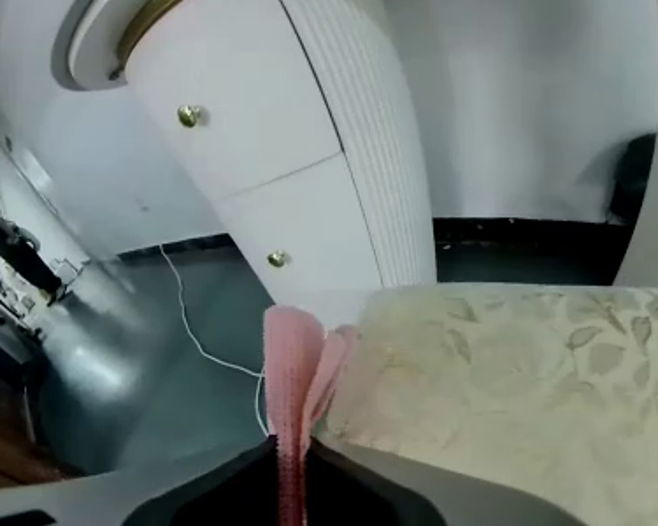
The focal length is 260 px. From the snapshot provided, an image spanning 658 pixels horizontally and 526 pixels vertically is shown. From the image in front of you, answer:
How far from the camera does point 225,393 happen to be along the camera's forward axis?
0.68 m

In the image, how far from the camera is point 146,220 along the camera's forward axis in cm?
152.0

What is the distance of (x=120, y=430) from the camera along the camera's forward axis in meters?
0.65

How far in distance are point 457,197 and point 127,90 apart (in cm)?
134.3

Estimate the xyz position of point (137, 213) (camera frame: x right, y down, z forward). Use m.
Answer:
(-1.258, -0.380, 1.507)

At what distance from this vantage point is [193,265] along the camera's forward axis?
1.38 m

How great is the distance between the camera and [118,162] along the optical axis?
1.21m

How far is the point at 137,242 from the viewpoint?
1809 millimetres

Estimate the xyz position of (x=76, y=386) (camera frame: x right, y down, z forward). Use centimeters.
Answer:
(-133.8, 61.8, 92.3)

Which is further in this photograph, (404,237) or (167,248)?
(167,248)

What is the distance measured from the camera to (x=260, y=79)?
0.827 feet

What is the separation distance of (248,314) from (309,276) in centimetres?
56.7

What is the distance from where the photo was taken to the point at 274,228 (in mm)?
375

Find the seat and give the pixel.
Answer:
[583,381]

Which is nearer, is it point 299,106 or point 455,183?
point 299,106

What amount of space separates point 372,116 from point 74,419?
1561 mm

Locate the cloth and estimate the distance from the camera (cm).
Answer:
(292, 381), 9.5 cm

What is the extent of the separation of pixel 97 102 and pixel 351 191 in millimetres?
1488
